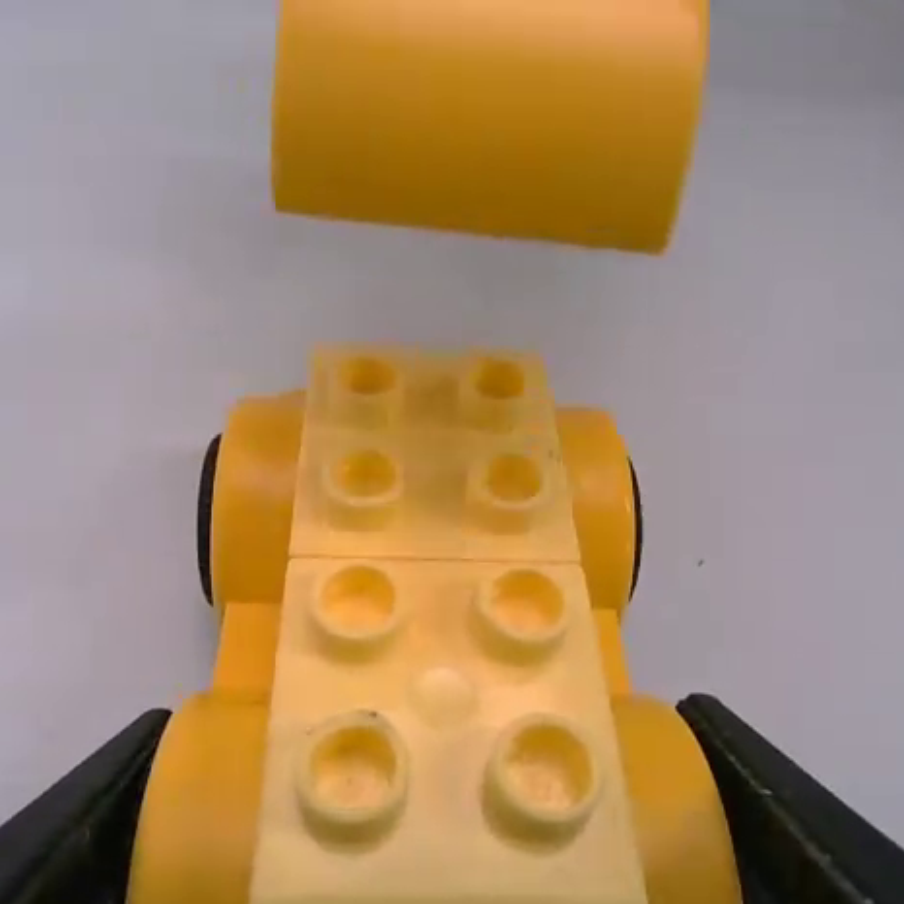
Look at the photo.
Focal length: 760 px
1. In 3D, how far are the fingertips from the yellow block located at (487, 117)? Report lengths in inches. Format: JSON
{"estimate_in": 2.8}
